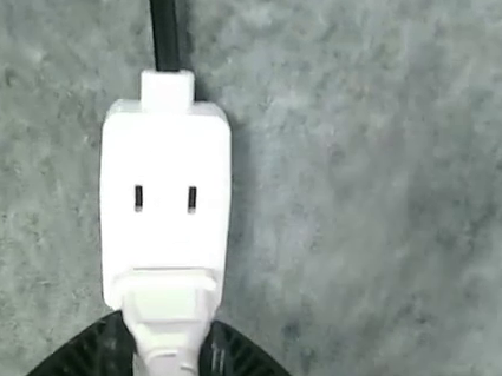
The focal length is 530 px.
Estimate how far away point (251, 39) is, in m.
0.12
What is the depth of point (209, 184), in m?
0.11
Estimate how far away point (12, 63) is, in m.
0.12
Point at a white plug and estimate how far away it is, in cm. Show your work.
Position in the image: (165, 143)
Opposite edges: (102, 244), (226, 246)
Size in pixels = sqrt((226 - 102)^2 + (246 - 244)^2) = 124 px
Physical size ≈ 2.7 cm
Depth = focal length * physical size / size in pixels = 530 * 2.7 / 124 = 11.5 cm
